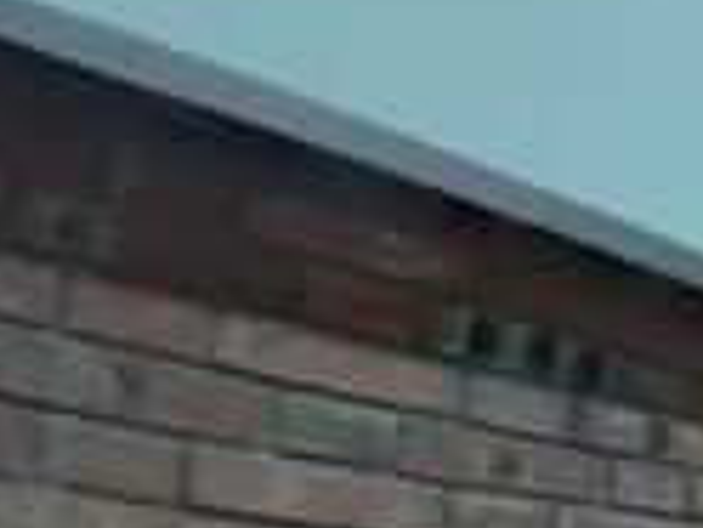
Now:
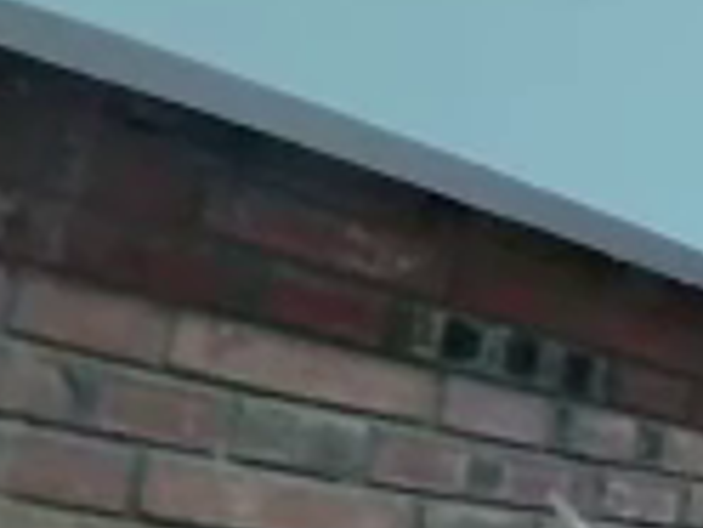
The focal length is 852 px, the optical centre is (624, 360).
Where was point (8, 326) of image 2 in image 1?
[61, 325]
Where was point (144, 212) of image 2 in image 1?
[189, 217]
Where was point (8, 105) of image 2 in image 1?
[59, 112]
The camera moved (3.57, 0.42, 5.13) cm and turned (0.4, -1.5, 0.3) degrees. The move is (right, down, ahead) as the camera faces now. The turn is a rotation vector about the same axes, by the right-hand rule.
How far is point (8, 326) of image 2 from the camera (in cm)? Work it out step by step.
Same point in image 1: (61, 325)
Lens distortion: too large to triangulate
Estimated depth ≈ 55.6 cm
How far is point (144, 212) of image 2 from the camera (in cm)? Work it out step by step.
Same point in image 1: (189, 217)
Lens distortion: too large to triangulate
Estimated depth ≈ 62.7 cm
